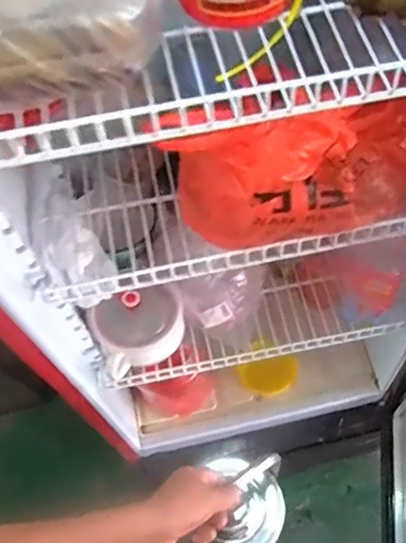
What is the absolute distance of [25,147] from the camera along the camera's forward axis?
17.96 inches

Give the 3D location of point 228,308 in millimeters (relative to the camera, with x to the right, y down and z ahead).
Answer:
(42, 61, 872)

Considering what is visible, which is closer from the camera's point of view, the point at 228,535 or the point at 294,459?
the point at 228,535

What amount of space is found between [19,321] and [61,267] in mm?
109

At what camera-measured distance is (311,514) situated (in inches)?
55.86

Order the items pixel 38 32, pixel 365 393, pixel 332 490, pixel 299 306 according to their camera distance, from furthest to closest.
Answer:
pixel 332 490 > pixel 365 393 > pixel 299 306 > pixel 38 32

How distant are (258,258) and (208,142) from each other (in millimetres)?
158

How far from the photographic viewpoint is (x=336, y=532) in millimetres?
1374

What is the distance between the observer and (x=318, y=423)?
1.185m

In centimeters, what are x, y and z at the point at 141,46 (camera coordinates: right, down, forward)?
(-4.6, -17.4, 45.7)

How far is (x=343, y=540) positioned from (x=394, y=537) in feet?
1.366

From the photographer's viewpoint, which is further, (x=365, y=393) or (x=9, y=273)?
(x=365, y=393)

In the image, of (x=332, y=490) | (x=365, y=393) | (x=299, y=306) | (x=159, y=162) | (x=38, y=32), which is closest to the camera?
(x=38, y=32)

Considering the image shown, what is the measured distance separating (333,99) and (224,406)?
2.810 feet

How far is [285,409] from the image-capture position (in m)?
1.184

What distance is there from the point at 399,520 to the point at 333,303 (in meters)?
0.474

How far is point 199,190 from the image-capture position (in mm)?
620

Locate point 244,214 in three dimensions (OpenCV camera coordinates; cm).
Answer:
(4.5, -5.8, 57.0)

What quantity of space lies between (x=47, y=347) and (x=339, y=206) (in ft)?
1.501

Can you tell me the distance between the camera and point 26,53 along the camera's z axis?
440 mm

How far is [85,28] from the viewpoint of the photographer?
0.408m

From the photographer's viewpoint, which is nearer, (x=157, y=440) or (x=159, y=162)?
(x=159, y=162)

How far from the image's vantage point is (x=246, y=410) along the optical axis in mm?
1184
